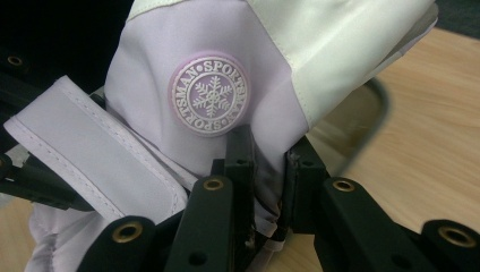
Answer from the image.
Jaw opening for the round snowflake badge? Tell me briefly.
The real-world width of the round snowflake badge is close to 26 millimeters.
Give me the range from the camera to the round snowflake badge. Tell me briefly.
The z-distance from the camera to the round snowflake badge is 81 millimeters.
